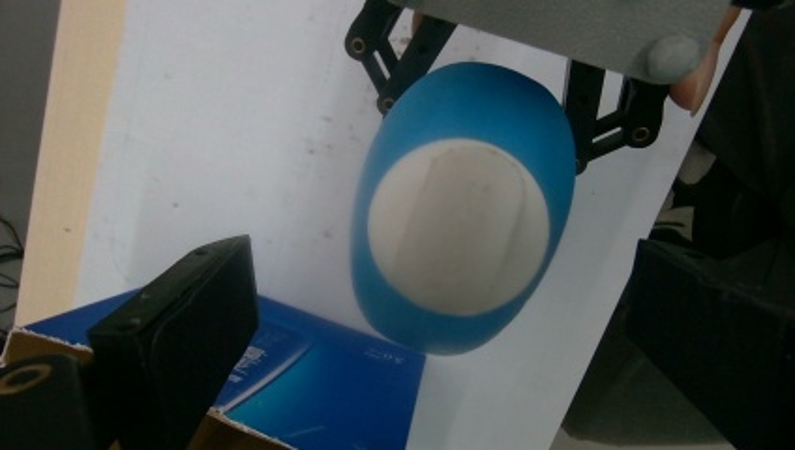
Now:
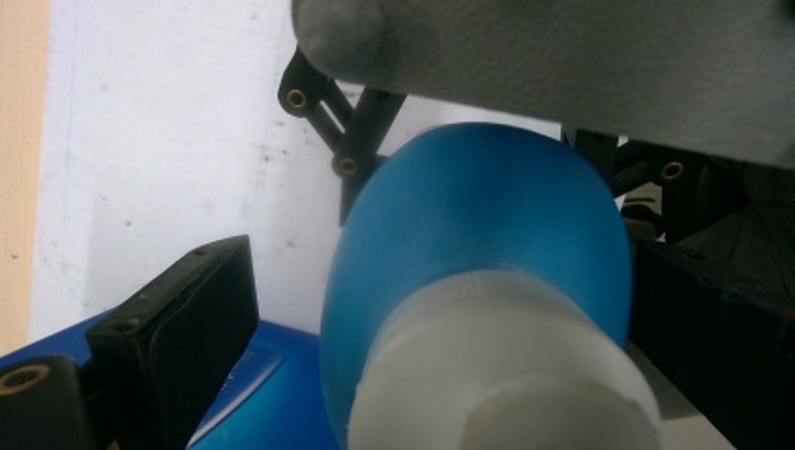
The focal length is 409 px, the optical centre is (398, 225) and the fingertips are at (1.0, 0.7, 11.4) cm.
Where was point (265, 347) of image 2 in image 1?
[296, 332]
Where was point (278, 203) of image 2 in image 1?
[318, 195]
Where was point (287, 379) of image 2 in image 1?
[317, 363]
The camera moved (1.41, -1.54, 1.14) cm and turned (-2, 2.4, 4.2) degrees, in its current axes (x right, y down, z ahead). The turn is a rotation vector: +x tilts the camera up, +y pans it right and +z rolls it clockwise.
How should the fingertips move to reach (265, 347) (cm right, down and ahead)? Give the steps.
Match in image 1: (296, 332)
Lens distortion: small
Corrected for the turn = (296, 332) rotated by (2, -2.4, -4.2) degrees = (286, 326)
Parallax in x = 286 - 265 = 21 px
Pixels from centre = 286 - 398 = -112 px
Depth = (focal length * move right - pixels from centre * move ahead) / parallax = (409 * 1.41 - (-112) * 1.14) / 21 = (576.69 - (-127.68)) / 21 = 704.37 / 21 = 33.5 cm
Right of the camera = (x - centre x) * depth / focal length = (265 - 398) * 33.5 / 409 = -10.9 cm
Down from the camera = (y - centre y) * depth / focal length = (347 - 225) * 33.5 / 409 = 10.0 cm
From the fingertips = (right, down, depth) - fingertips = (-10.9, 10.0, 33.5) - (1.0, 0.7, 11.4) = (-11.9, 9.3, 22.1) cm
Would closing now pinch that exact spot? no
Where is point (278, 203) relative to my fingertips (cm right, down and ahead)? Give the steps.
Match in image 1: (318, 195)
Lens distortion: small
Corrected for the turn = (318, 195) rotated by (2, -2.4, -4.2) degrees = (297, 187)
Parallax in x = 297 - 278 = 19 px
Pixels from centre = 297 - 398 = -101 px
Depth = (focal length * move right - pixels from centre * move ahead) / parallax = (409 * 1.41 - (-101) * 1.14) / 19 = (576.69 - (-115.14)) / 19 = 691.83 / 19 = 36.4 cm
Right of the camera = (x - centre x) * depth / focal length = (278 - 398) * 36.4 / 409 = -10.7 cm
Down from the camera = (y - centre y) * depth / focal length = (203 - 225) * 36.4 / 409 = -2.0 cm
From the fingertips = (right, down, depth) - fingertips = (-10.7, -2.0, 36.4) - (1.0, 0.7, 11.4) = (-11.7, -2.7, 25.0) cm
Would closing now pinch that exact spot? no
